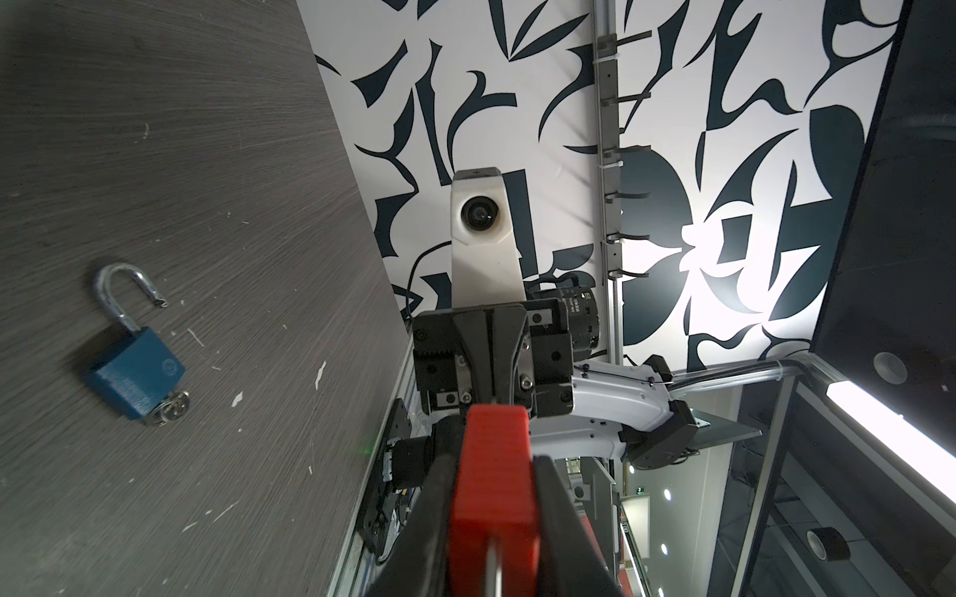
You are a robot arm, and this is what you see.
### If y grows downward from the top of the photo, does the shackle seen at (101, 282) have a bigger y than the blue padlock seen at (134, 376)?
no

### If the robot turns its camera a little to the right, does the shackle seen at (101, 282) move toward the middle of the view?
no

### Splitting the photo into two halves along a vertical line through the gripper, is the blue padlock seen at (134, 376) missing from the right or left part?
right

